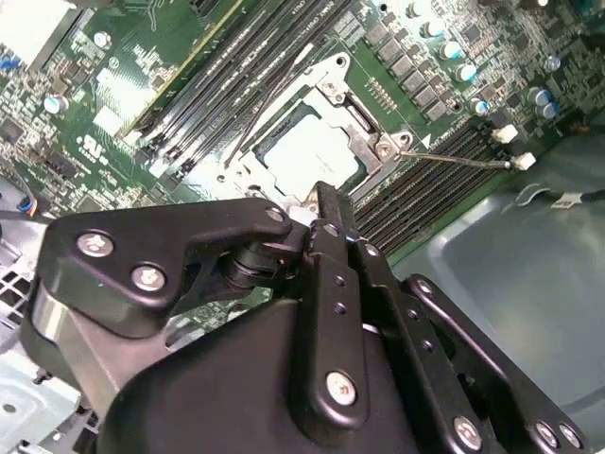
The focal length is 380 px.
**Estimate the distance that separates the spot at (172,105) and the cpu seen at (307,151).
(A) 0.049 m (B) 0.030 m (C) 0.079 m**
(C)

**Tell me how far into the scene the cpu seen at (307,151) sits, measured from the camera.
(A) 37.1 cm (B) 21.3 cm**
(B)

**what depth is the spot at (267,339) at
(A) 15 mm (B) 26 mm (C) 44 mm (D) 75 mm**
(D)

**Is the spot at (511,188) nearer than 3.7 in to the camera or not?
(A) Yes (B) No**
(B)

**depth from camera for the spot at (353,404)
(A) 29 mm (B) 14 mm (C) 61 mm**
(C)

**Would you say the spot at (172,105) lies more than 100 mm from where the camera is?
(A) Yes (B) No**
(A)

